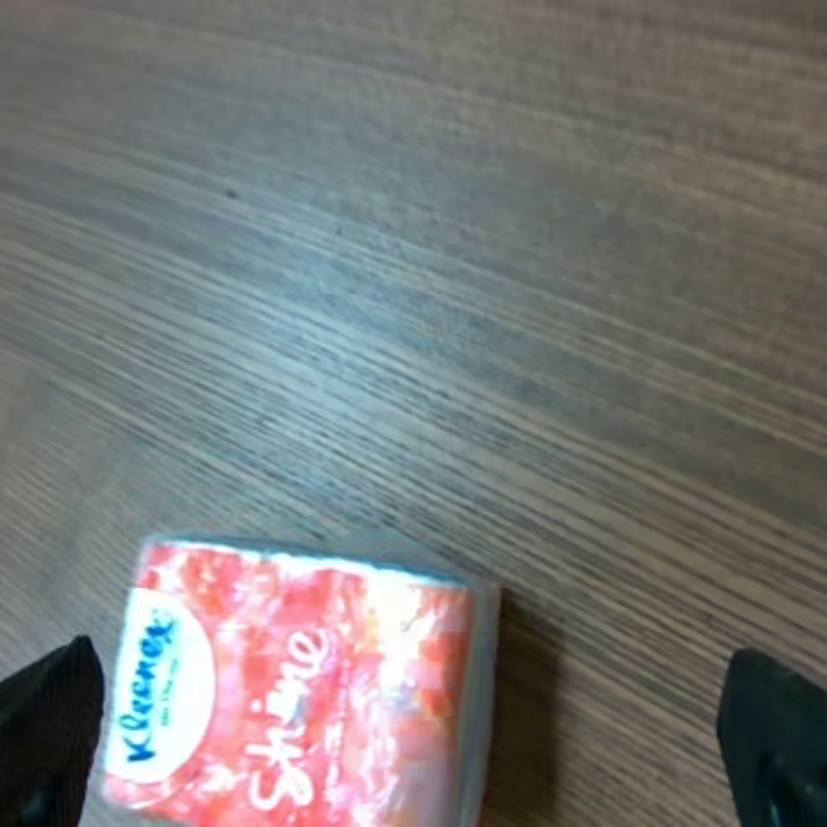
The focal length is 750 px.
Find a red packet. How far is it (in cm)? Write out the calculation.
Location: (304, 678)
Edge pixels: (116, 672), (488, 713)
Span in pixels = √((488 − 116)² + (713 − 672)²) = 374 px
Physical span ≈ 7.4 cm
Depth = focal length × physical span ÷ span in pixels = 750 × 7.4 ÷ 374 = 14.8 cm
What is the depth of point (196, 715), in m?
0.141
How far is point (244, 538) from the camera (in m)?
0.178
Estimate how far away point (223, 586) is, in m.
0.145
